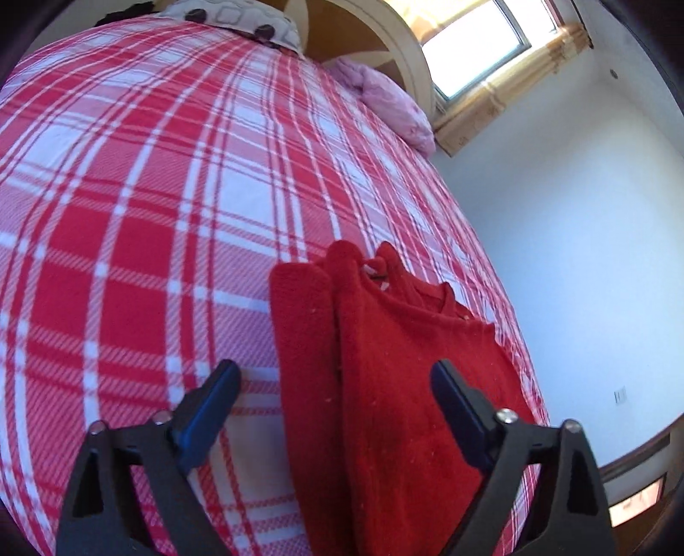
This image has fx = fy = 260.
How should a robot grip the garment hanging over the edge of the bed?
Pinch a fold of the fabric firmly and lift it slowly so it doesn't slip or snag.

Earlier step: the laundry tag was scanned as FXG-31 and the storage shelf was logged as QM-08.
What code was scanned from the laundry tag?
The laundry tag was scanned as FXG-31.

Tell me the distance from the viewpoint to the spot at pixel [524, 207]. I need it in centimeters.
Depth: 146.7 centimetres.

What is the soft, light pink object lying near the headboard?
A pillow

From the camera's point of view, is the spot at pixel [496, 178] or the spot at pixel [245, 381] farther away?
The spot at pixel [496, 178] is more distant.

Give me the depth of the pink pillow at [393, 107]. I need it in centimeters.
I'd estimate 88.4 centimetres.

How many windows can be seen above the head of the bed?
One window

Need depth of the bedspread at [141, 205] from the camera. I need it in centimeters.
The bedspread at [141, 205] sits about 11.5 centimetres away.

